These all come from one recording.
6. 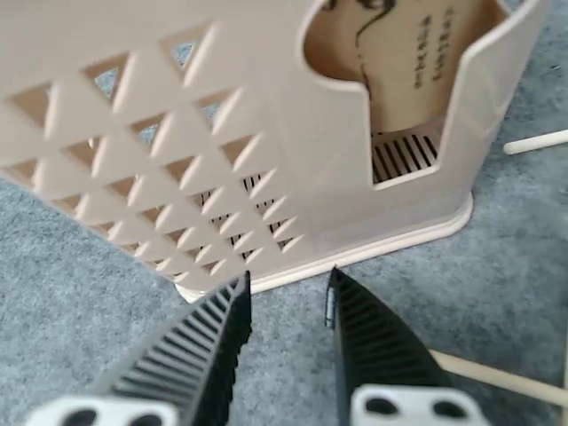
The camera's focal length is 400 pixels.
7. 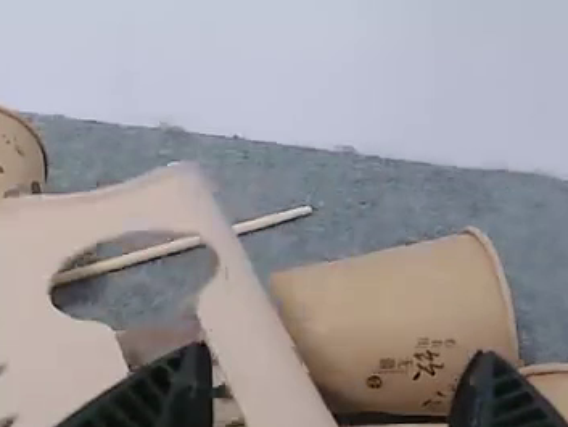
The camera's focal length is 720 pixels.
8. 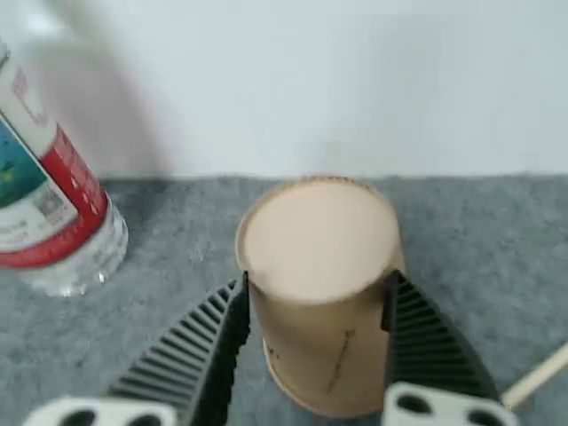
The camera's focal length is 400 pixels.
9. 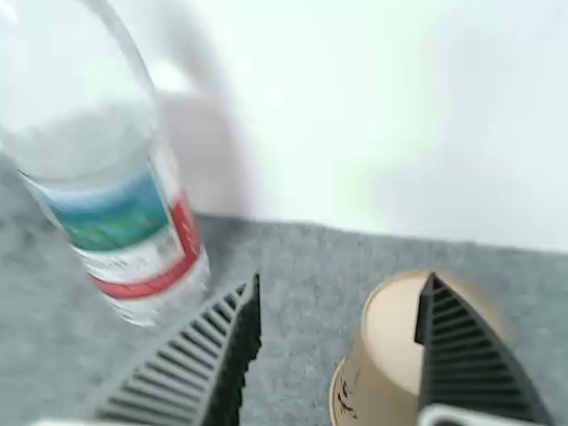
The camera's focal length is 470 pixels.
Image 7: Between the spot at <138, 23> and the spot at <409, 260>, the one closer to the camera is the spot at <409, 260>.
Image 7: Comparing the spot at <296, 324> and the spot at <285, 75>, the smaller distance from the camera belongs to the spot at <296, 324>.
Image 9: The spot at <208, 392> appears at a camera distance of 0.09 m.
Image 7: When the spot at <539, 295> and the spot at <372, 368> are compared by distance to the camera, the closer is the spot at <372, 368>.
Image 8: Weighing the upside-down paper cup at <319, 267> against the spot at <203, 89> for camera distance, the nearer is the upside-down paper cup at <319, 267>.
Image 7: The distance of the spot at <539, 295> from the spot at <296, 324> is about 0.17 m.
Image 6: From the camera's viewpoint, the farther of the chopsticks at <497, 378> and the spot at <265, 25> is the chopsticks at <497, 378>.
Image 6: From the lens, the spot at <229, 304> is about 0.11 m away.
